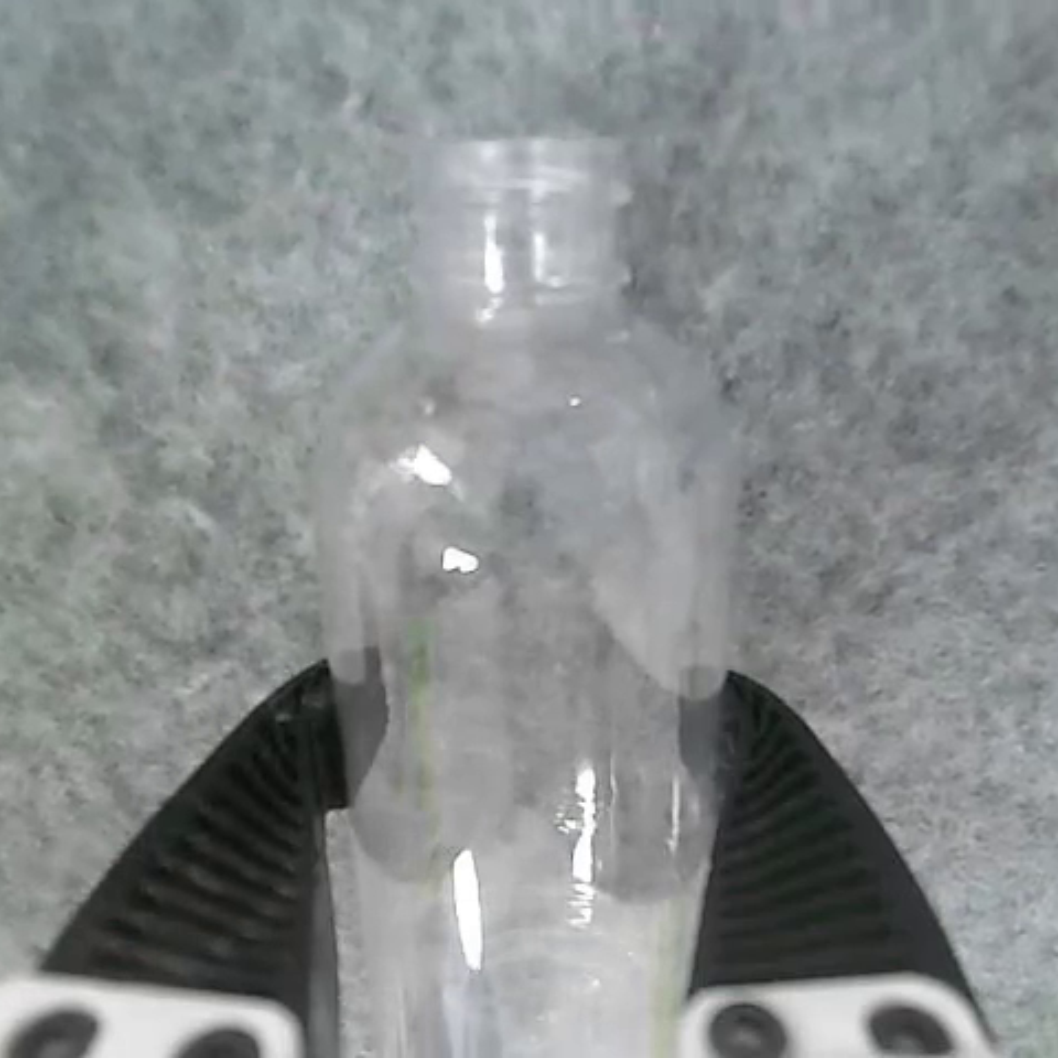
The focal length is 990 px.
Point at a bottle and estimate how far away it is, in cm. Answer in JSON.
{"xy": [527, 505], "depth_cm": 11.2}
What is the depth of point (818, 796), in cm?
10.2
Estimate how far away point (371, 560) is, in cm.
11.6
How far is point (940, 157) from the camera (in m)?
0.108
